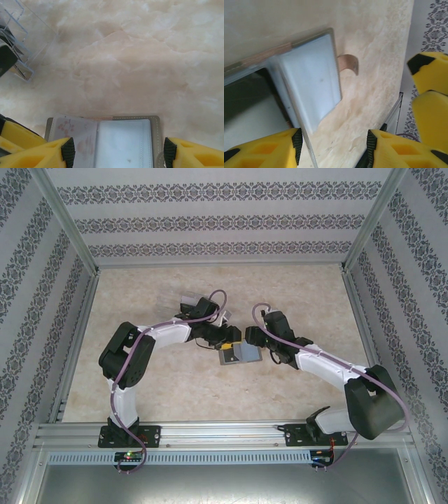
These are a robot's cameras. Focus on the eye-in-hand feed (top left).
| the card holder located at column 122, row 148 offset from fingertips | 5 millimeters right; 68 millimeters down; 60 millimeters forward |
